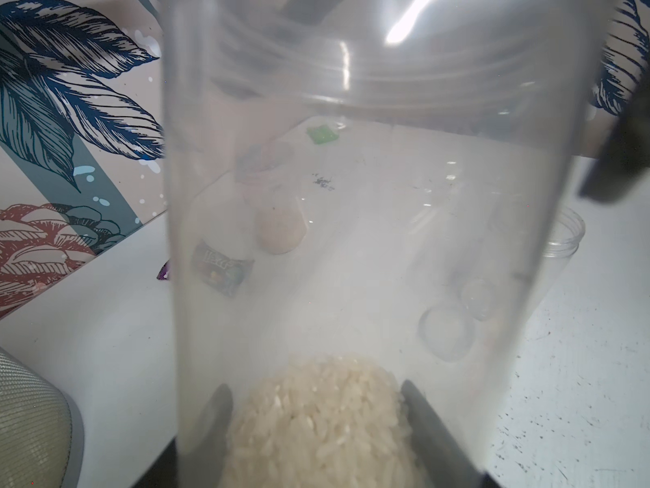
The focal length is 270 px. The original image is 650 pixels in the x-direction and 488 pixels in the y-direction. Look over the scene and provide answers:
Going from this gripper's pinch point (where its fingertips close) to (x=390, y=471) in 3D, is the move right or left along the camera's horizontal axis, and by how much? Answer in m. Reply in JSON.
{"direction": "right", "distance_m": 0.020}

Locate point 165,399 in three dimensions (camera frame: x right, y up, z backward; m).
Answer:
(-0.160, -0.146, -0.270)

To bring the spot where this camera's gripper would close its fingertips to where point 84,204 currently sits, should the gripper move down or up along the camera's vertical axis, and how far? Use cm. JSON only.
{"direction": "up", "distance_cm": 10.9}

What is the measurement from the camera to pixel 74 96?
1.255ft

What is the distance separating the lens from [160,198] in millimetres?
524

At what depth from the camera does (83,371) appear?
0.30 metres

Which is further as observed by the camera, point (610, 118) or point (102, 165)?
point (610, 118)

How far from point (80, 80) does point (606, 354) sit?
71.3cm

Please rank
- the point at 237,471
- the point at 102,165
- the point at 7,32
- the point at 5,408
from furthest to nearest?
the point at 102,165 → the point at 7,32 → the point at 5,408 → the point at 237,471

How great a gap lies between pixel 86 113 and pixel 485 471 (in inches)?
24.77

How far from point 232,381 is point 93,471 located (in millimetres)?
131

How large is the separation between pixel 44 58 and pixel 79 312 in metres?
0.33

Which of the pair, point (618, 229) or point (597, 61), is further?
point (597, 61)

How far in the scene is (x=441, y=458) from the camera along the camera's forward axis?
6.6cm

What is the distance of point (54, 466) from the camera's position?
0.703ft

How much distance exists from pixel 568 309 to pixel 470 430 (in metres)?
0.17

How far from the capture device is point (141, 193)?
1.624ft

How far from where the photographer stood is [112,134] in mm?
434

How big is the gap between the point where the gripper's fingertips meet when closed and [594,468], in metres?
0.26

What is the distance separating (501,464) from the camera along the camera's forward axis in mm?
222

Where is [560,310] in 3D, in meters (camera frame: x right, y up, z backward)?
(0.250, -0.066, -0.306)

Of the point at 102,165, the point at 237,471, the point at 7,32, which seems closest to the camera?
the point at 237,471

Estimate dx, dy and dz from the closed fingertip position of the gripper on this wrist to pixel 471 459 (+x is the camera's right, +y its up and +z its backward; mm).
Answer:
(120, -111, -129)

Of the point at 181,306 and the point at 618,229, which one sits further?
the point at 618,229

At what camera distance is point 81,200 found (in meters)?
0.42

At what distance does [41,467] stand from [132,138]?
0.44 metres

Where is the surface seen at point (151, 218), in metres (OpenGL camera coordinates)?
(-0.341, 0.048, -0.521)
